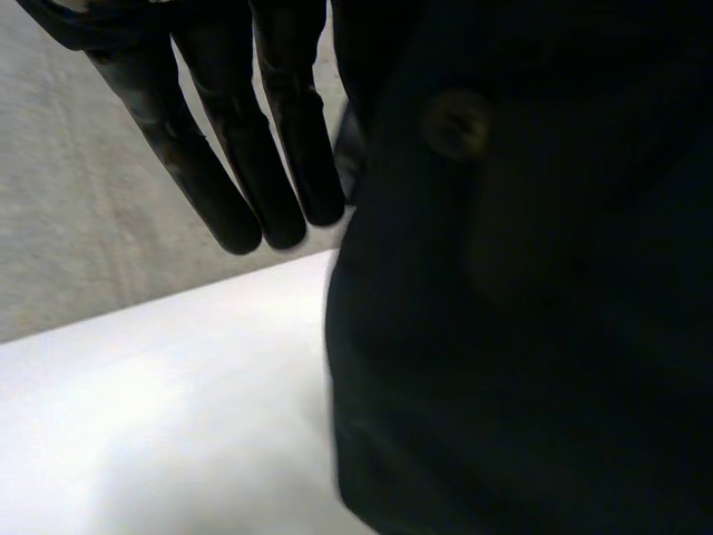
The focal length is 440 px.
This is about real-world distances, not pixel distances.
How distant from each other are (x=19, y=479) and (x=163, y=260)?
31.1 centimetres

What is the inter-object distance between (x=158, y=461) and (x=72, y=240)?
31.8 cm

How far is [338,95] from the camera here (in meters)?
0.668

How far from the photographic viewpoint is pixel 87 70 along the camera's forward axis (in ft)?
1.602

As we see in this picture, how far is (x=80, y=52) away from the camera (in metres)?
0.482

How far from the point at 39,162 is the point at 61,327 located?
0.623 ft

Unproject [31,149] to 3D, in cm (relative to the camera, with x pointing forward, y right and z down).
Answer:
(47.1, -35.5, -13.2)

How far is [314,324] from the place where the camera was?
1.631 feet

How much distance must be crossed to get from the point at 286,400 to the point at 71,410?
181 millimetres

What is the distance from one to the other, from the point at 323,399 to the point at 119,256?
1.091 feet

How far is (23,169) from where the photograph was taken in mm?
471

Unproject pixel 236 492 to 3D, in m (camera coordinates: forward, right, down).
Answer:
(0.299, -0.083, 0.152)

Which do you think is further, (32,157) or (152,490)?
(32,157)

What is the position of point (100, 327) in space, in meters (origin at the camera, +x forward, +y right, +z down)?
(0.500, -0.295, 0.064)

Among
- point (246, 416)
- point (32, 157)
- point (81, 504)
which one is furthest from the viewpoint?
point (32, 157)

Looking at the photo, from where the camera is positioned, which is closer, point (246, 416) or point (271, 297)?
point (246, 416)

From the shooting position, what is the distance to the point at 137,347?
18.05 inches

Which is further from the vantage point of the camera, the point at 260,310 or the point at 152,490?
the point at 260,310

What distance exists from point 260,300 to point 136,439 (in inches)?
9.44

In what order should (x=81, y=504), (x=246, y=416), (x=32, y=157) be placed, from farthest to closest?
(x=32, y=157)
(x=246, y=416)
(x=81, y=504)

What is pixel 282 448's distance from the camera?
33.5cm

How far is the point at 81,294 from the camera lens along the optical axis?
0.522m

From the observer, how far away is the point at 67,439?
0.337 m
